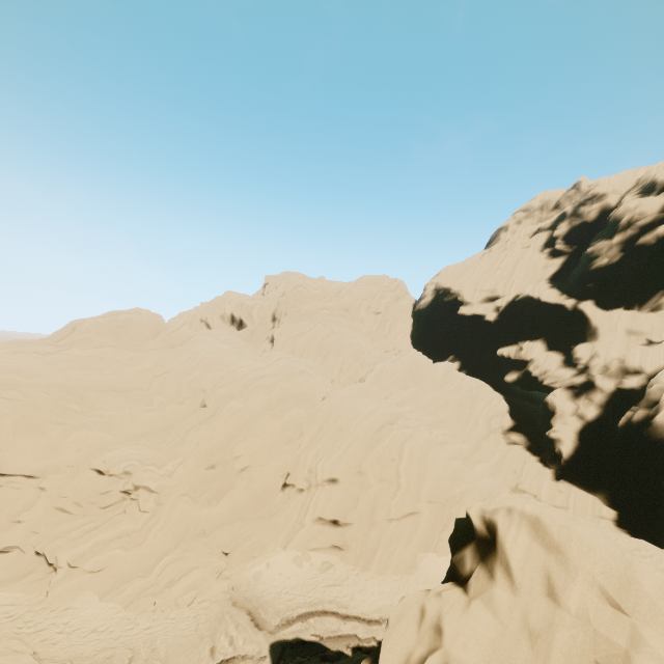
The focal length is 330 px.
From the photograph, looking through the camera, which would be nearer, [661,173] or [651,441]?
[651,441]

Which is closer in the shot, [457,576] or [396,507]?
[457,576]

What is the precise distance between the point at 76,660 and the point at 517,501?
62.5ft

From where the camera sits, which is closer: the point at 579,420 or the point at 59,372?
the point at 59,372

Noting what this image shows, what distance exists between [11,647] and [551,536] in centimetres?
2014

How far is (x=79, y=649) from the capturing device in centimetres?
1460

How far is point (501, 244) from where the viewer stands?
4847 cm

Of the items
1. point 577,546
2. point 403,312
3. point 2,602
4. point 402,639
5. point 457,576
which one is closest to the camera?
point 577,546

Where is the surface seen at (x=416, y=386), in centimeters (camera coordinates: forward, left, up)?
(3444, -877, -565)

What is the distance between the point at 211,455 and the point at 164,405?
647cm

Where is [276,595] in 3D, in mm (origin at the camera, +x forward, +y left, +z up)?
(19047, 3184, -15089)

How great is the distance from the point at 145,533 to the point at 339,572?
12.2 metres

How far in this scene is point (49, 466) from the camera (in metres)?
19.5

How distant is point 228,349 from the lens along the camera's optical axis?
32.2 meters

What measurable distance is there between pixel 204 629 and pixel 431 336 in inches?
1591

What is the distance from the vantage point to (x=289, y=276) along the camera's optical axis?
2345 inches

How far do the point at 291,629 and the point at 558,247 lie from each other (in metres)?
44.3

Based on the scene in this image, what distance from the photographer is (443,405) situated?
32.0 m

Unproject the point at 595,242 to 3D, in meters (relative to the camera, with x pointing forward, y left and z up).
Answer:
(31.83, -25.21, 8.60)

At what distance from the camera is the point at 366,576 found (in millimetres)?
21422

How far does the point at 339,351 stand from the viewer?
3741 cm

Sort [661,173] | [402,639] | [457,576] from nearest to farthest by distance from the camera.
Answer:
[402,639] → [457,576] → [661,173]

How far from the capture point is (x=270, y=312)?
47031mm
